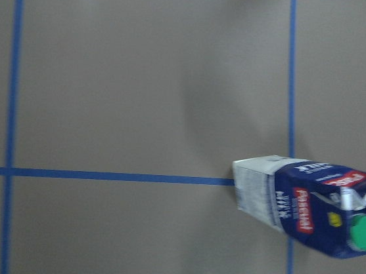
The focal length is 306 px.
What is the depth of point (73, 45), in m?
0.41
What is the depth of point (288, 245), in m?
0.46
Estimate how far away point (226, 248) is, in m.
0.44
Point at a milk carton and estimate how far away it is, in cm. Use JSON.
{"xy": [311, 205], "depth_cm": 28.4}
